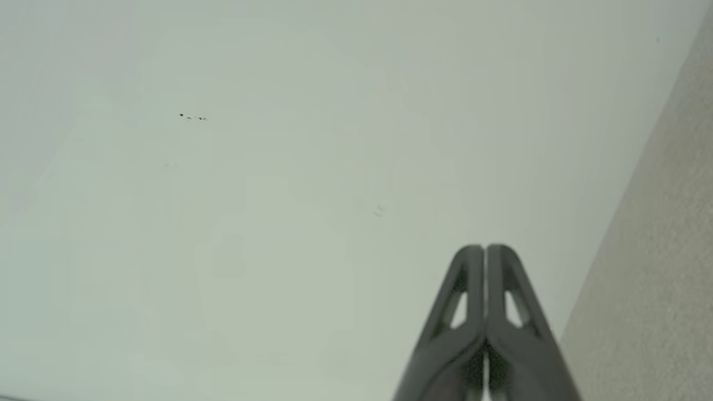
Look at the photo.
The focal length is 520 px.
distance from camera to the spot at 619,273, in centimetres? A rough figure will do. It's roughly 38 centimetres from the lens.
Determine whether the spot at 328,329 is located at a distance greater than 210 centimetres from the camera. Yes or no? No
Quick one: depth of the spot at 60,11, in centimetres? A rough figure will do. 68 centimetres.
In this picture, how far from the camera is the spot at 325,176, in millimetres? About 723 millimetres from the camera.
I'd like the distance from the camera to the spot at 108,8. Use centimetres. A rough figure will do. Close to 67 centimetres.
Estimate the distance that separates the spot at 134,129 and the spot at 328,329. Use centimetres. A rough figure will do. Roughly 40 centimetres in a straight line.
